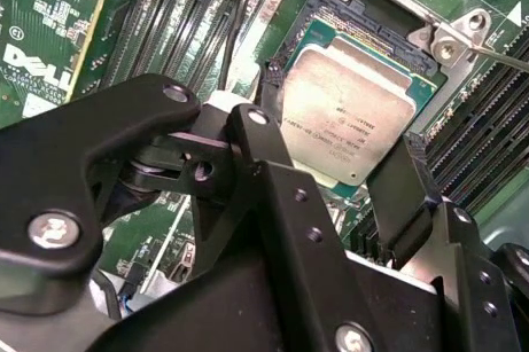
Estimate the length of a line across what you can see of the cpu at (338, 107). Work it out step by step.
Real span ≈ 4.3 cm
Edges: (284, 76), (396, 141)
Span in pixels = √((396 - 284)² + (141 - 76)²) = 129 px
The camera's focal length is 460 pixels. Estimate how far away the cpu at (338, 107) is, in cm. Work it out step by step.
Distance = focal length · real span / span in pixels = 460 · 4.3 / 129 = 15.3 cm
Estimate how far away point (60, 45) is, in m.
0.17
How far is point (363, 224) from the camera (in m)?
0.20
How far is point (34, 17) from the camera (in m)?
0.16
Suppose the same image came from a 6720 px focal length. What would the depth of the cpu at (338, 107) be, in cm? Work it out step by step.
Distance = focal length · real span / span in pixels = 6720 · 4.3 / 129 = 224.0 cm
